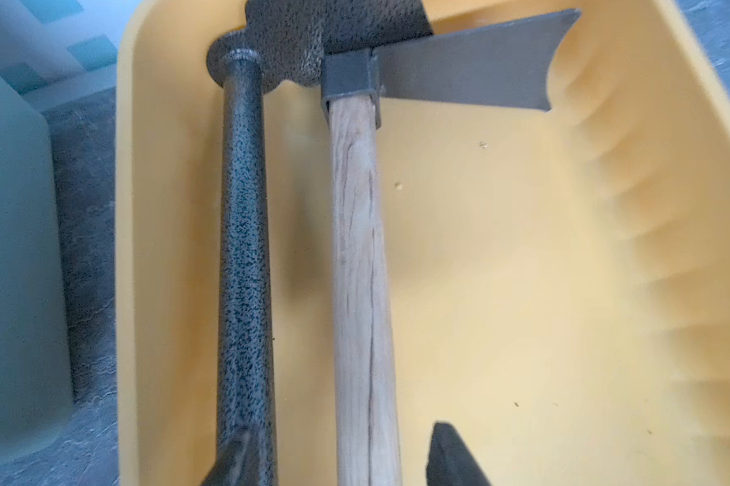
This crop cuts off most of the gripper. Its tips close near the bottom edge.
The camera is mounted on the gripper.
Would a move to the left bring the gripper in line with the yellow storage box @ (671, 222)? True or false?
false
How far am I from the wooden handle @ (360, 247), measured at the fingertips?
9.6 cm
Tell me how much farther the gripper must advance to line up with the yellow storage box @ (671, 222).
11.4 cm
